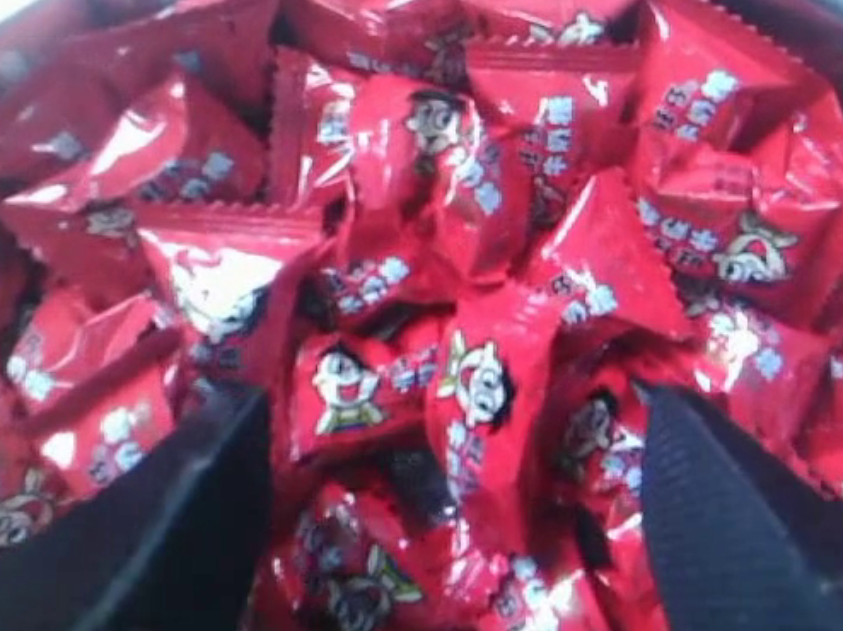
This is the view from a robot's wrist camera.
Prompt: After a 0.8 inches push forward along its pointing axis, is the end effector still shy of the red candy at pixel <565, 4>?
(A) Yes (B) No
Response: A

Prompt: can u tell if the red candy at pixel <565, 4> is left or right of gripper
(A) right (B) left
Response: A

